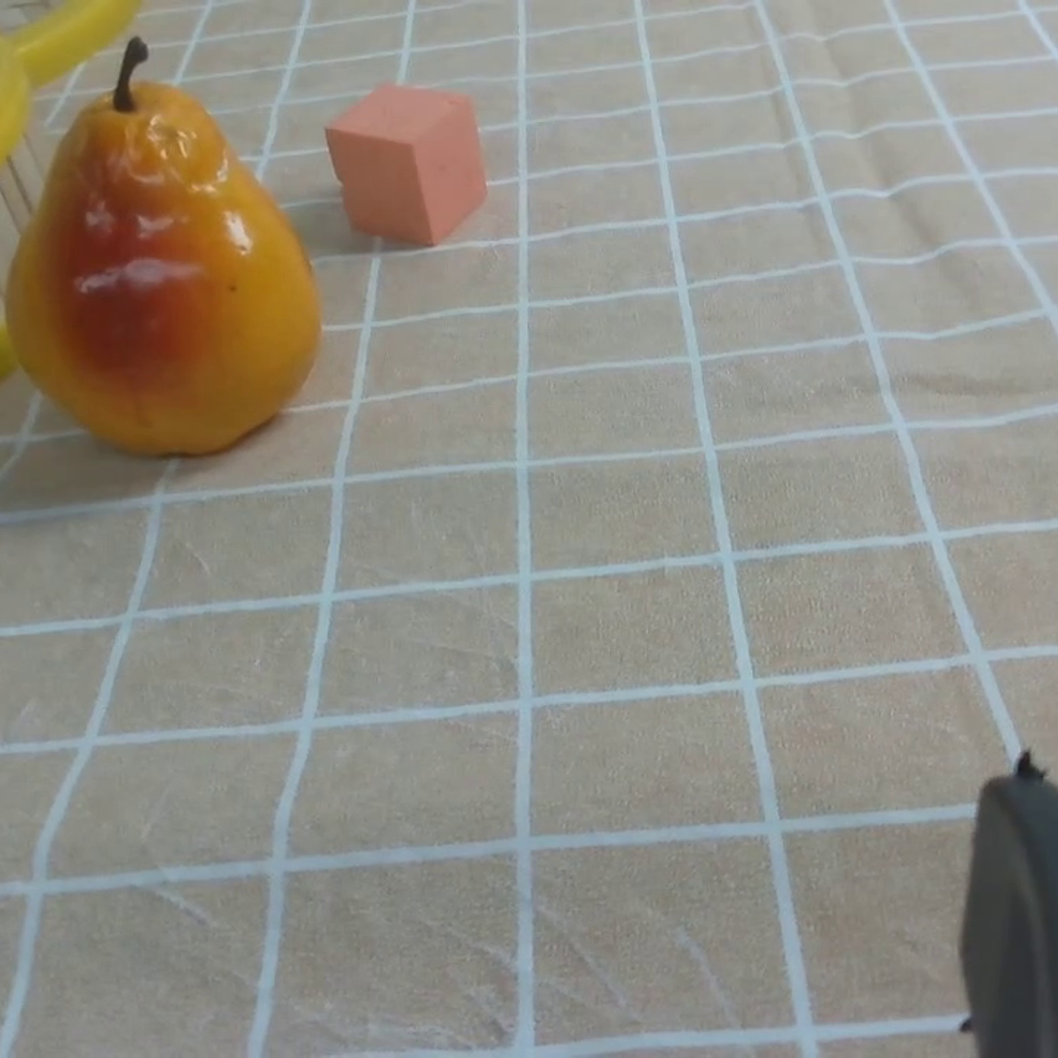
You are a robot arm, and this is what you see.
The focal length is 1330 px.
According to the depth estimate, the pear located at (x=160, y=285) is 32.6 centimetres from the camera.
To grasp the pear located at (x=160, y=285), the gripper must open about 8.2 centimetres.
